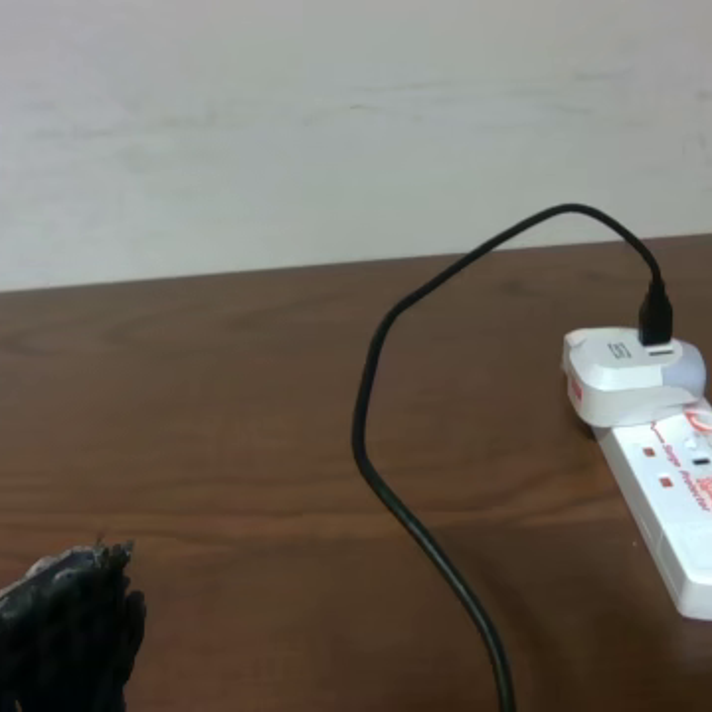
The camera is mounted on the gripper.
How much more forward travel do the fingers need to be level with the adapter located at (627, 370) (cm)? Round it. About 23 cm.
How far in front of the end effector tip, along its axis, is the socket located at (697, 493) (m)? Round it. Looks like 0.17 m.
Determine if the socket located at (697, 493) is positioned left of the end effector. No
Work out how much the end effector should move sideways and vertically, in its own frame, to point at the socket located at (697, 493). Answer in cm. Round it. Shift 13 cm right and 11 cm down.
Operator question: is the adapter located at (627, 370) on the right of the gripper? Yes
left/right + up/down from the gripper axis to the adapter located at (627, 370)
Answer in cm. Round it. Shift 10 cm right and 7 cm down.
